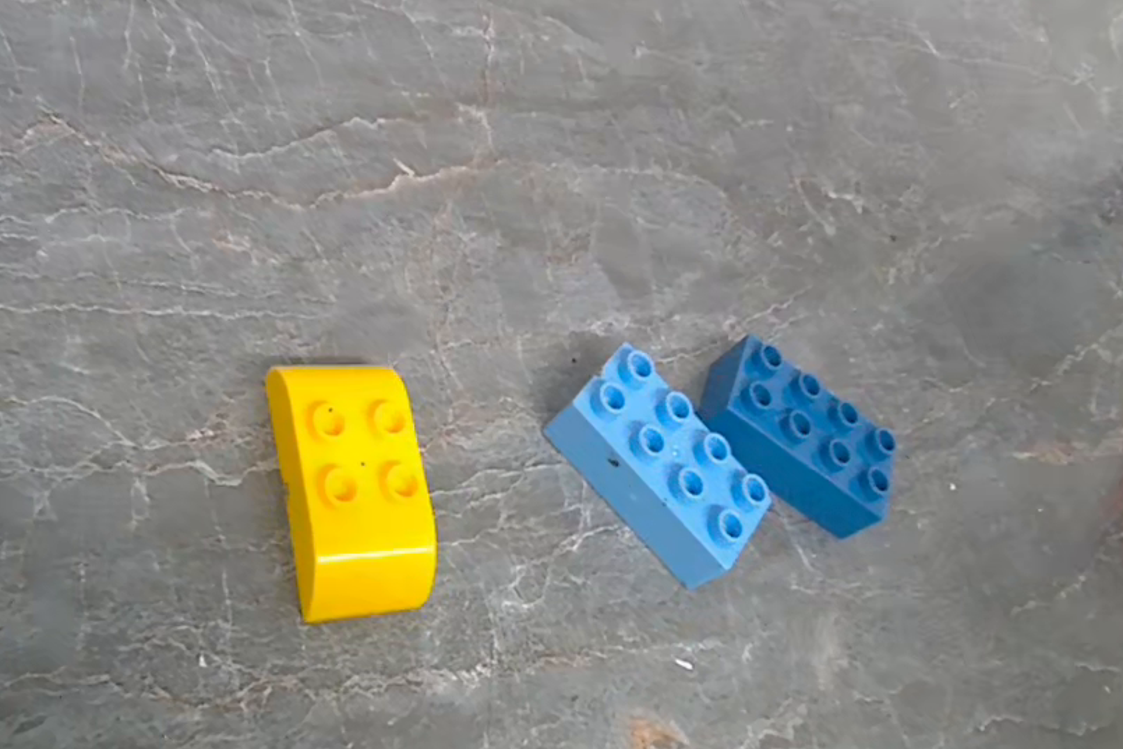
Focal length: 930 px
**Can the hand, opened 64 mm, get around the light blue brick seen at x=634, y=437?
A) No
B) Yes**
B

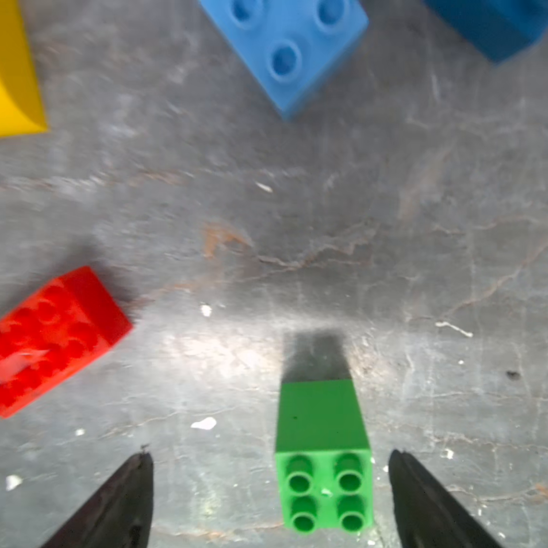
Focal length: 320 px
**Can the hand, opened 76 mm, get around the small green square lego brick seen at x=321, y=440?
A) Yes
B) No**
A

